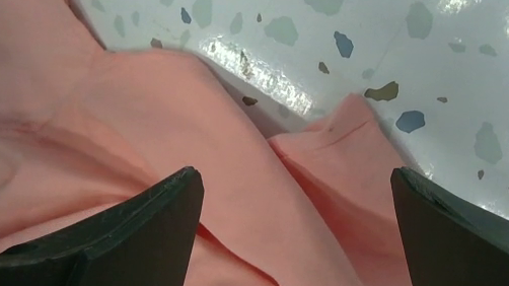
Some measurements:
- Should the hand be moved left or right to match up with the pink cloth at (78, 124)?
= left
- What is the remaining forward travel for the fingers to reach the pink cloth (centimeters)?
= 11.9
